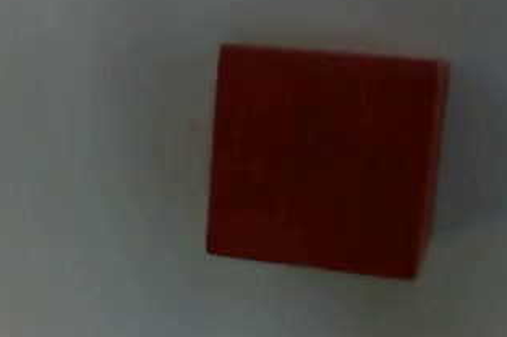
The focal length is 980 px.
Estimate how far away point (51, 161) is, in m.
0.29
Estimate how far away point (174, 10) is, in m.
0.27
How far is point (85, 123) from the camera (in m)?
0.28
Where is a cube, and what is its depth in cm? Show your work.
Pixel: (328, 157)
Edges: (314, 268), (334, 52)
Size in the image = √((334 - 314)² + (268 - 52)²) = 217 px
Physical size ≈ 4.9 cm
Distance from the camera = focal length × physical size / size in the image = 980 × 4.9 / 217 = 22.1 cm
